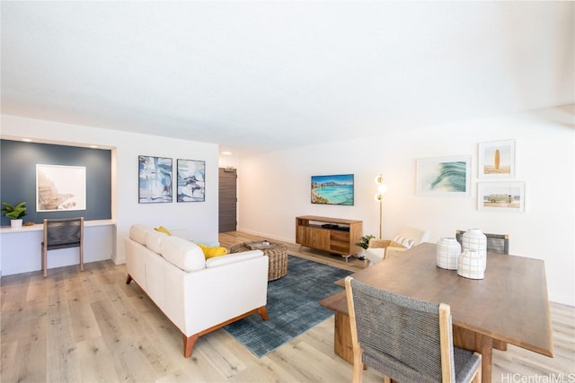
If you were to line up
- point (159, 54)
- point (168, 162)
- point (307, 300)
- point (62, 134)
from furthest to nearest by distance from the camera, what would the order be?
1. point (168, 162)
2. point (62, 134)
3. point (307, 300)
4. point (159, 54)

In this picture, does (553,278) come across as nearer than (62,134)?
Yes

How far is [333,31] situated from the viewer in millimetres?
1632

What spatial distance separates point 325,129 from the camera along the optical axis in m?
4.28

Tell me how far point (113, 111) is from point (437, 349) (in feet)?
13.3

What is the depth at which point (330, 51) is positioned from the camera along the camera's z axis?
1869mm

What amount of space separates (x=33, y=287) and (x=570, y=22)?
592 centimetres

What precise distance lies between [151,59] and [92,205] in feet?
12.2

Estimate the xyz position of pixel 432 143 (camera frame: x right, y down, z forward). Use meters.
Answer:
(2.33, -0.78, 4.00)

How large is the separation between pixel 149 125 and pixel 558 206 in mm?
5705

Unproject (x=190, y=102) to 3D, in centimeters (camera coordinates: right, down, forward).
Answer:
(-116, -105, 296)

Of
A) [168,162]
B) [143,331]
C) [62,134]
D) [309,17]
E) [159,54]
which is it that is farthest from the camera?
[168,162]

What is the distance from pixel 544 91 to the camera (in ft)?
8.45

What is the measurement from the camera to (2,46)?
1809 millimetres

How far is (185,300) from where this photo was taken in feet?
6.48

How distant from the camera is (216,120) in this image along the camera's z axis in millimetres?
3703

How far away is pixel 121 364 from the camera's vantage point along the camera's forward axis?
1912 mm

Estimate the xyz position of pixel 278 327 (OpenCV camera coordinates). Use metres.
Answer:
(-0.08, 1.33, 2.43)

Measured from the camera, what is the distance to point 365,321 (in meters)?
1.18

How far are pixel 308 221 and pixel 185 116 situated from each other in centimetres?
328

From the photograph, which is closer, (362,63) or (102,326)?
(362,63)

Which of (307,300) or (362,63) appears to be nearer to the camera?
(362,63)

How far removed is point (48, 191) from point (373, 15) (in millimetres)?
5260
